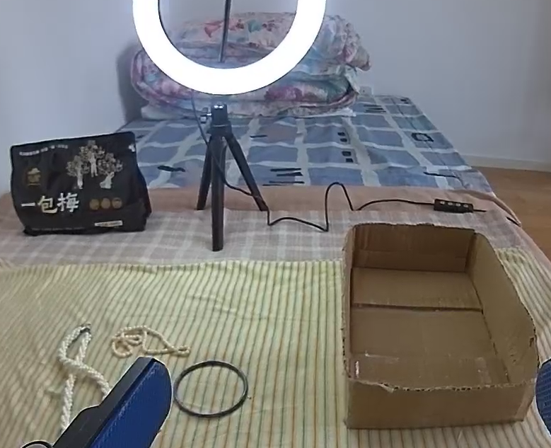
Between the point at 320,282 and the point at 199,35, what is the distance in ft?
3.250

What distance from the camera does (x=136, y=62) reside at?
125.3 centimetres

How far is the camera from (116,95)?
4.240 ft

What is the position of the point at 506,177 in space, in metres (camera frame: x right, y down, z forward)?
(1.017, -0.216, 1.740)

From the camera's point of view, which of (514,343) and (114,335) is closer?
(514,343)

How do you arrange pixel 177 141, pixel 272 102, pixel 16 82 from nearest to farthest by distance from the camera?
pixel 16 82 < pixel 177 141 < pixel 272 102

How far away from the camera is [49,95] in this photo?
91.5cm

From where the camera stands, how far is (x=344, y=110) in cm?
140.3

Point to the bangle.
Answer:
(211, 386)

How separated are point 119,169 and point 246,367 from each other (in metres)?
0.384

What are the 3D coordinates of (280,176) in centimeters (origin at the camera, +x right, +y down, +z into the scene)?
(0.9, -9.7, 89.6)

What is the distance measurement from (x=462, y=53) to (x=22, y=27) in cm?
163.3

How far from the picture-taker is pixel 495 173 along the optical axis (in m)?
1.779

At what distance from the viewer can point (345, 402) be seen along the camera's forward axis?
1.090 feet

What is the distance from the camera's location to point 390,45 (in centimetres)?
166.5

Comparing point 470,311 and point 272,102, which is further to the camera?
point 272,102

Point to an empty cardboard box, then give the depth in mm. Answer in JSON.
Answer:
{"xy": [426, 323], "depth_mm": 444}

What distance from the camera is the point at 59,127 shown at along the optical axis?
38.55 inches

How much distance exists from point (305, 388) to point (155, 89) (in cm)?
115.2
